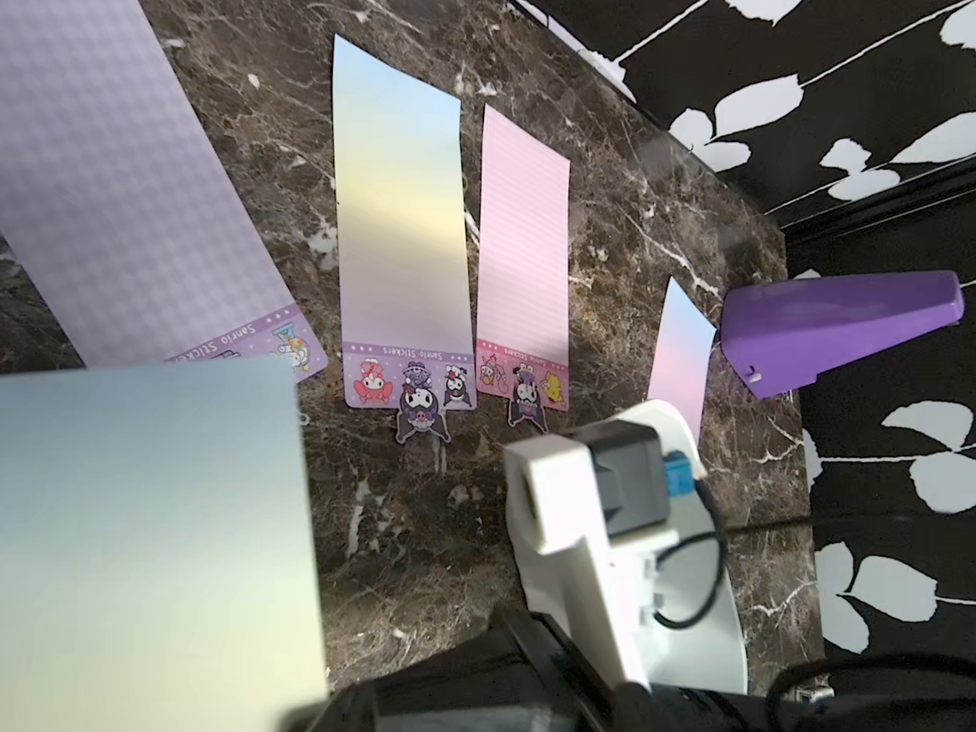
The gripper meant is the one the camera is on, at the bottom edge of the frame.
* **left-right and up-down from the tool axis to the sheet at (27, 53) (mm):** 187 to the left, 116 up
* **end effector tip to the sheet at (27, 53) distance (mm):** 291
